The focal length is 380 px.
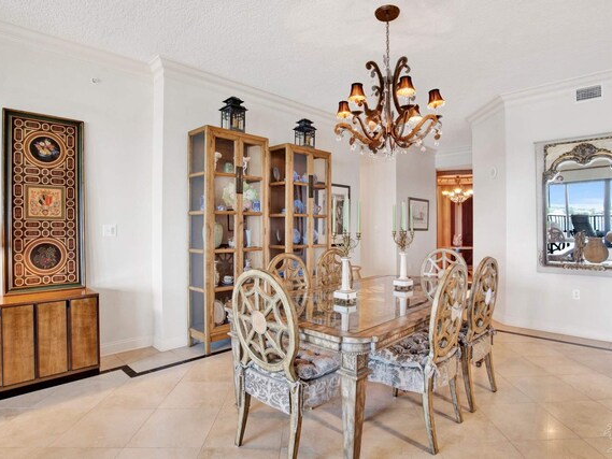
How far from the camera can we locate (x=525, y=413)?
7.57ft

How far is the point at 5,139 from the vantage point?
9.80 feet

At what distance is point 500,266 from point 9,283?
16.2ft

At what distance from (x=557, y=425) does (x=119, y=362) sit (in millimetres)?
3266

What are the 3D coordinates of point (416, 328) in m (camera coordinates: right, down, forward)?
(0.62, 0.55, 2.06)

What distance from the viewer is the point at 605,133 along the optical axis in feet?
12.3

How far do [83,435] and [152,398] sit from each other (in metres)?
0.49

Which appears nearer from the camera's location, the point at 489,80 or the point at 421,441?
the point at 421,441

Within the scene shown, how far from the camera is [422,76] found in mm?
3828

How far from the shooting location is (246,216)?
13.1 feet

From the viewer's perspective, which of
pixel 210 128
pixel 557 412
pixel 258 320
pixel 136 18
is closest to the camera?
pixel 258 320

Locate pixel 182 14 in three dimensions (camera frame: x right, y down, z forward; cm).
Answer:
(-90, -158, 280)

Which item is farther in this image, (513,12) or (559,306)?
(559,306)

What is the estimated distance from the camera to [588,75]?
3741 mm

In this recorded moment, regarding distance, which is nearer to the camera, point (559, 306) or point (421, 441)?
point (421, 441)

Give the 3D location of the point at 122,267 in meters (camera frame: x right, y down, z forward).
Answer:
(-1.70, 0.35, 3.56)

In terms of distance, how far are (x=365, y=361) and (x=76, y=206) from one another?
9.30ft

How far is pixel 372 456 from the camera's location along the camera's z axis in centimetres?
191

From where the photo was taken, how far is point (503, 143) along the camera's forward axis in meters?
4.47

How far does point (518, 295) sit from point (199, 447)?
12.7 feet

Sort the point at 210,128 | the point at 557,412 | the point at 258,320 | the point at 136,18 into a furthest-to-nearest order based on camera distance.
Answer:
the point at 210,128
the point at 136,18
the point at 557,412
the point at 258,320

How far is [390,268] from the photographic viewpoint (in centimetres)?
649

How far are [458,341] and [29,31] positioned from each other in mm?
3927
